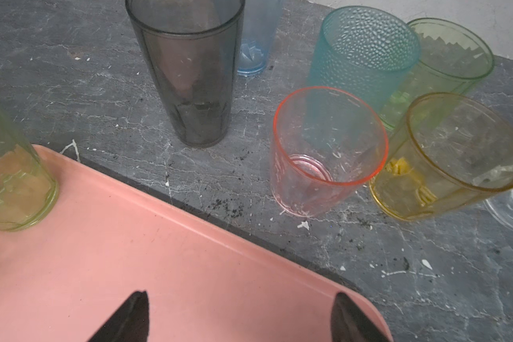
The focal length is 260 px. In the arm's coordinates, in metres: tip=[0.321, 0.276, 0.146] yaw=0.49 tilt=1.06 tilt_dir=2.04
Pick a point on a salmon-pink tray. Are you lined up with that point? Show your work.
Salmon-pink tray: at (239, 308)
Where the gripper would land if it went straight down: (229, 323)
Offset right in the image: about 0.007 m
Offset up in the image: about 0.010 m
Image right, in the arm's axes = (cos(yaw), sin(yaw)) = (cos(0.49), sin(0.49)) = (0.882, 0.471)
Image up, in the arm's axes = (-sin(yaw), cos(yaw)) = (-0.471, 0.882)
Move = offset right * image right + offset up * image up = 0.007 * (0.882, 0.471) + 0.010 * (-0.471, 0.882) = (0.001, 0.012) m
New position = tip + move = (0.321, 0.276) + (0.001, 0.012) = (0.322, 0.288) m
Length of the move = sqrt(0.001^2 + 0.012^2) = 0.012 m
Lined up (within 0.02 m)? 0.012 < 0.02, so yes
